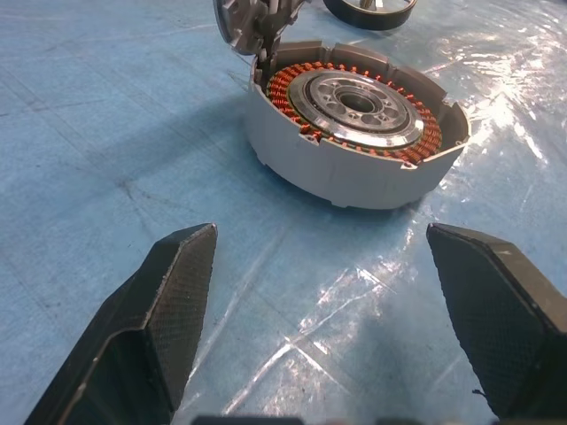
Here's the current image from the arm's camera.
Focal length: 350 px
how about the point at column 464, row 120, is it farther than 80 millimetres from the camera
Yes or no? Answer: yes
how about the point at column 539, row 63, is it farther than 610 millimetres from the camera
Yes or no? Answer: no
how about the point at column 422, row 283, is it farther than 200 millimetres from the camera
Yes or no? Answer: no
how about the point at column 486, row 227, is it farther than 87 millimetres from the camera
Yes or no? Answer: yes
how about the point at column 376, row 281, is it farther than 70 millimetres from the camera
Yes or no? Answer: yes
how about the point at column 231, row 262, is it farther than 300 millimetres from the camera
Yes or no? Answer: no
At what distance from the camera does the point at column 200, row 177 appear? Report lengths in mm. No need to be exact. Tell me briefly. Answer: Estimated at 139 millimetres.
